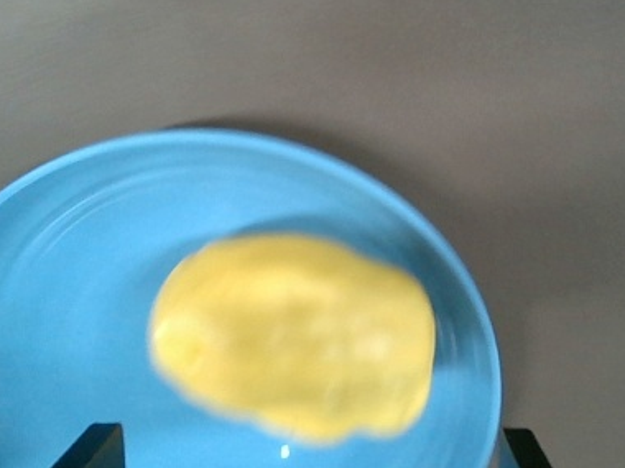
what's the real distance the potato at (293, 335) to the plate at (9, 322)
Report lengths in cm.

10.9 cm

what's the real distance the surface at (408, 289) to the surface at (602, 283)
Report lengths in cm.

8.5 cm

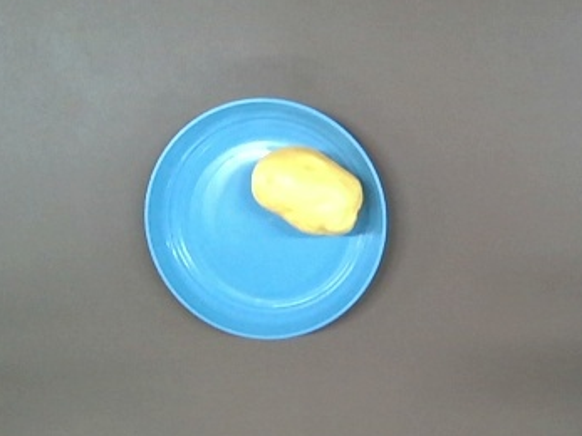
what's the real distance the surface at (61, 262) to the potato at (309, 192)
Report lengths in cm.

24.2 cm

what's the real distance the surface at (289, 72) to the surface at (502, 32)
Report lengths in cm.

18.0 cm

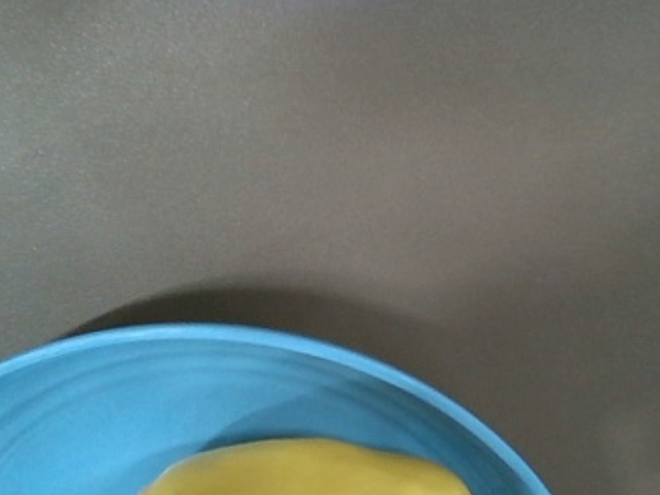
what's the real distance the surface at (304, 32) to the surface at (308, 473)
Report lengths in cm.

10.0 cm

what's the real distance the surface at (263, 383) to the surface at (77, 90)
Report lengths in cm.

8.2 cm

